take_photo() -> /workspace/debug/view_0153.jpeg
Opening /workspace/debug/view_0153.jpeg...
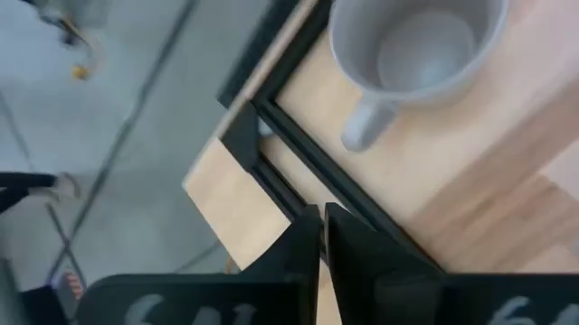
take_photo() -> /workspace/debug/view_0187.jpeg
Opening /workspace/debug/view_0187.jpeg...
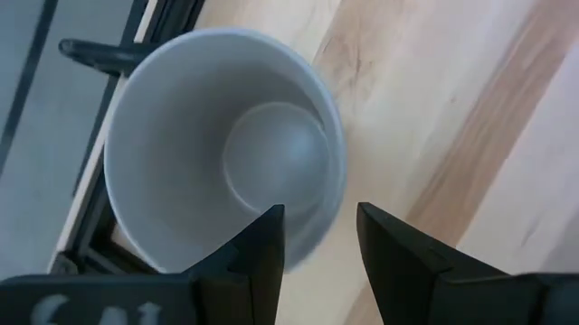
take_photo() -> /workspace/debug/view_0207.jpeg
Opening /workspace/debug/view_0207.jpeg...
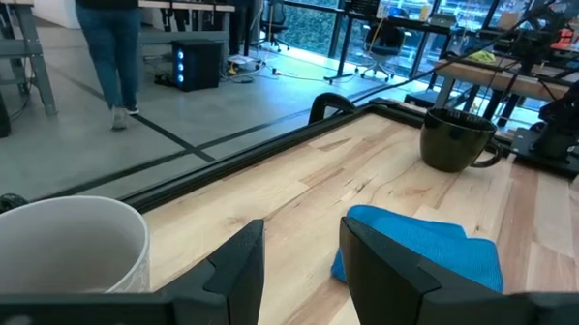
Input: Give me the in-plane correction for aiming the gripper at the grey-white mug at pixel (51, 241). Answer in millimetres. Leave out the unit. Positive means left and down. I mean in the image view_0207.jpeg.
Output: (+166, +61)
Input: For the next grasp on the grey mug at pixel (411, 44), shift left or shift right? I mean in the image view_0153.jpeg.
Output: right
